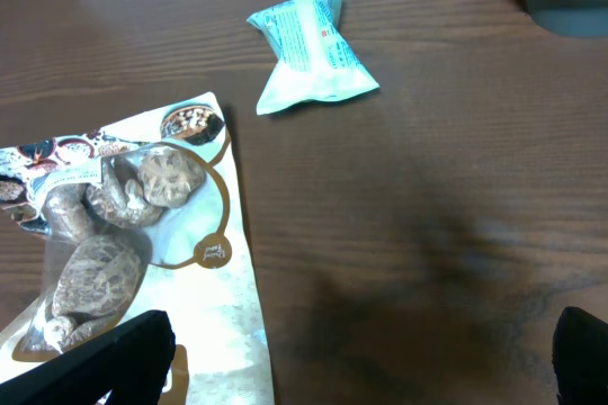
- Do we move right or left to line up with the mushroom snack pack at (121,190)?
- left
- How far ahead of your fingertips is the mushroom snack pack at (121,190), counting only the way the gripper faces? (in cm)
- 13.4 cm
